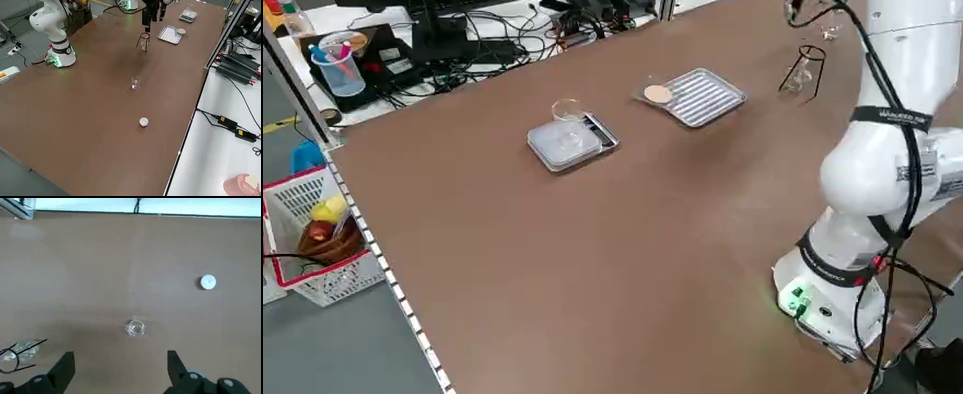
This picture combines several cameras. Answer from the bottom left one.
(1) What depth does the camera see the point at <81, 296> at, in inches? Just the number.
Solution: 25
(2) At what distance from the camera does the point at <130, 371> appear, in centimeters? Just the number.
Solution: 60
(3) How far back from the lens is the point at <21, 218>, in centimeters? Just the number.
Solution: 63
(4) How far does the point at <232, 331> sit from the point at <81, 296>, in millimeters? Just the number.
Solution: 587
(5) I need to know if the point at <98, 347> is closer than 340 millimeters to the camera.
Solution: Nope.
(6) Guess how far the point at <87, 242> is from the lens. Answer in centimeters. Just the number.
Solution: 62
